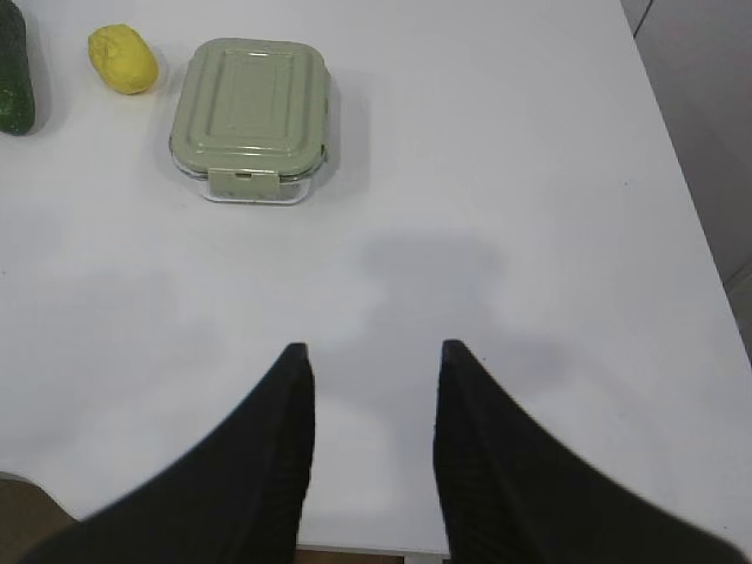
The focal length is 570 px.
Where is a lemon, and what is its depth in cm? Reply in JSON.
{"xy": [123, 60], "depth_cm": 45.9}
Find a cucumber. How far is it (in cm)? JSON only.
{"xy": [14, 73], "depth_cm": 44.3}
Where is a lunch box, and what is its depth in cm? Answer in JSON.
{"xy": [249, 115], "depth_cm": 40.4}
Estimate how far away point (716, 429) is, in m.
0.367
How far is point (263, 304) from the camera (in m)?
0.389
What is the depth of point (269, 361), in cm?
36.6
